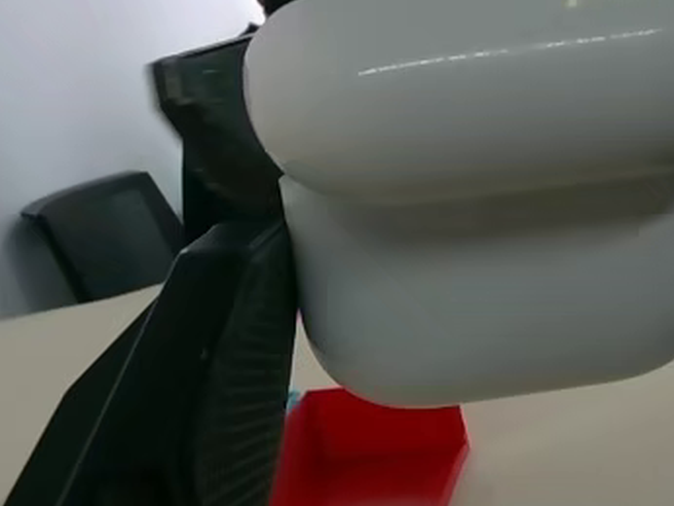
- Kindly provide the distance between the spot at x=558, y=197 and the spot at x=353, y=158. Use metres. No need to be exact. Digits only.
= 0.02
- Determine the distance from the spot at x=573, y=355 to the spot at x=447, y=224. Use metres. No need to be exact. Digits only.
= 0.02
- Where along the depth axis is the spot at x=581, y=292, counting from the camera in metres? No need to be exact. Digits only.
= 0.08
